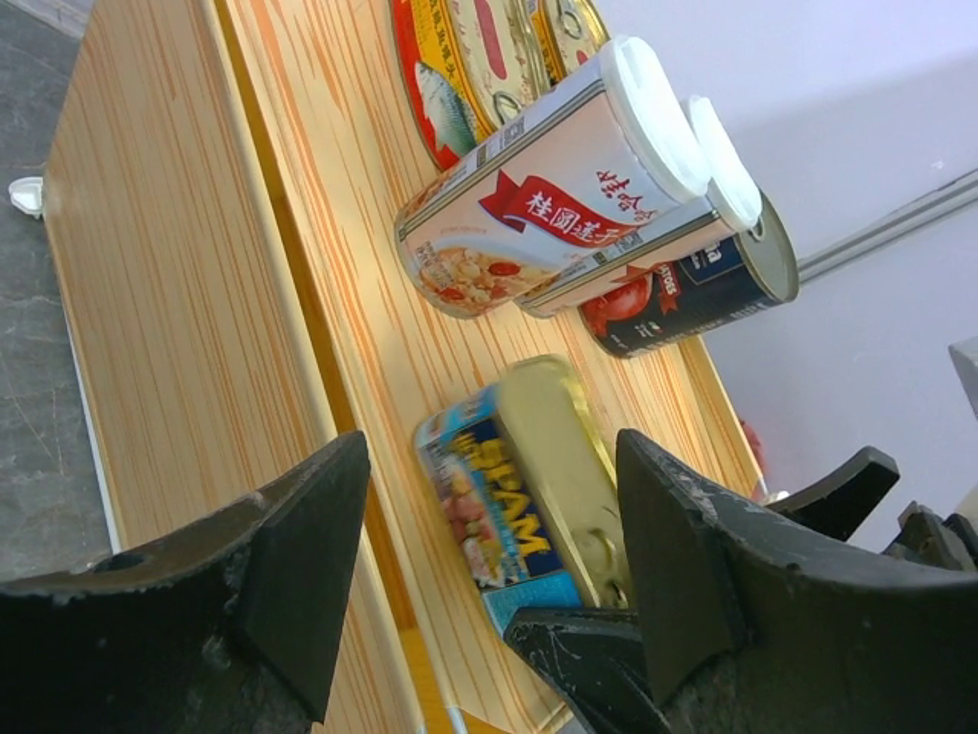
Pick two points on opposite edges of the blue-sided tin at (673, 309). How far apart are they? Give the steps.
Actual span ≈ 12.2 cm
Opposite edges: (605, 349), (789, 242)
Span in pixels = sqrt((789 - 605)^2 + (349 - 242)^2) = 213 px
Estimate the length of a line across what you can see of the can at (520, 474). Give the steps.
Actual span ≈ 7.8 cm
Opposite edges: (486, 387), (573, 606)
Span in pixels = sqrt((573 - 486)^2 + (606 - 387)^2) = 236 px
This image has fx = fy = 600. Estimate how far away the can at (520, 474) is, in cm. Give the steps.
Distance from the camera = focal length * actual span / span in pixels = 600 * 7.8 / 236 = 19.8 cm
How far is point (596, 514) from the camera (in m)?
0.202
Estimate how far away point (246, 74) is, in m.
0.227
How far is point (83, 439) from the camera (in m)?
0.421
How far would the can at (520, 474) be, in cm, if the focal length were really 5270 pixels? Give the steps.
Distance from the camera = focal length * actual span / span in pixels = 5270 * 7.8 / 236 = 174.2 cm
